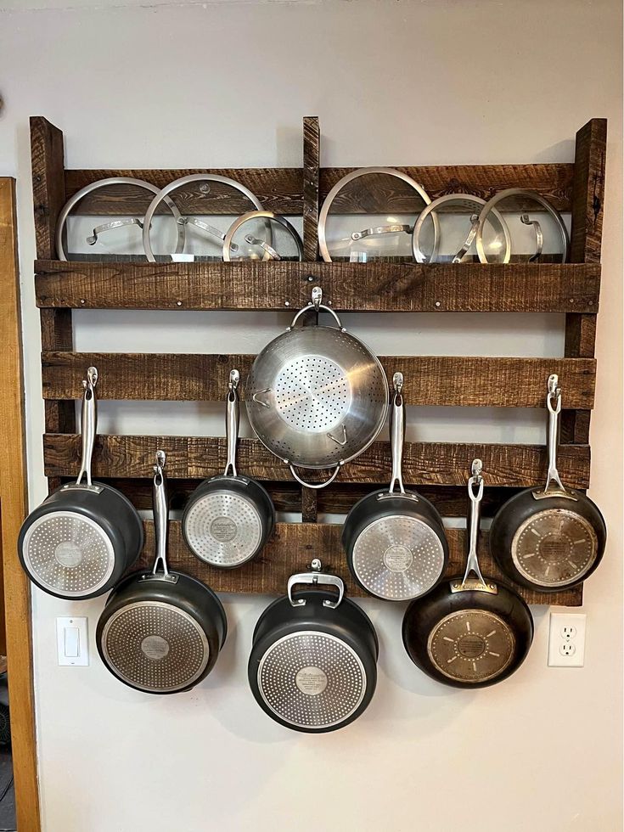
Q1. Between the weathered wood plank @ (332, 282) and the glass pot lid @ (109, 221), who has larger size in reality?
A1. the weathered wood plank

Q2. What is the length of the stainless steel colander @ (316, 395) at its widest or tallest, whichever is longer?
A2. 0.39 meters

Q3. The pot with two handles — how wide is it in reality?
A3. 0.25 meters

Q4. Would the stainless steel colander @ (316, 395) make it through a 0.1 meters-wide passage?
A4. no

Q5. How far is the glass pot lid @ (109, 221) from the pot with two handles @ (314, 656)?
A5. 1.00 meters

